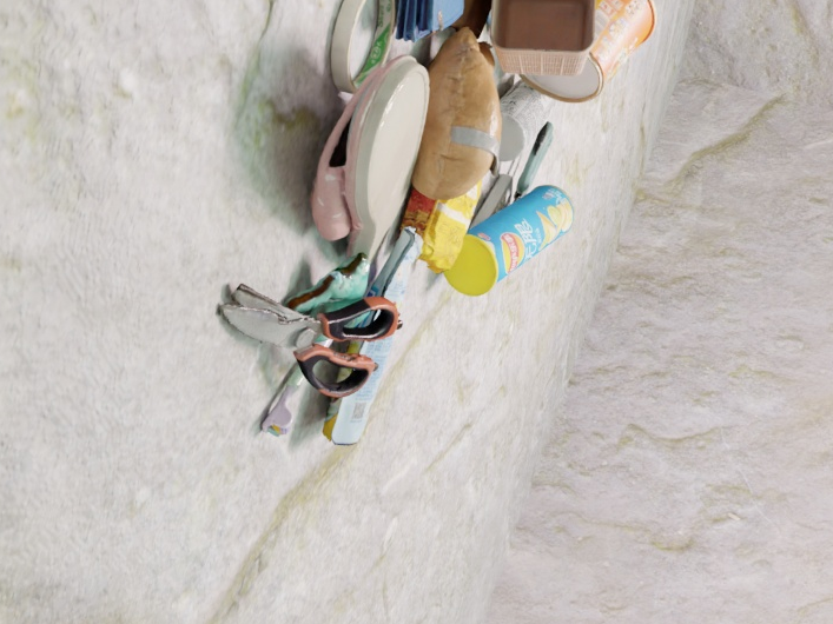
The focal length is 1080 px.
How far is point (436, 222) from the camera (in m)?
1.030
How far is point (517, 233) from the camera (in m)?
1.219
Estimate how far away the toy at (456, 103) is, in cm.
93.3
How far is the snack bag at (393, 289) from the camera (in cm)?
93.6
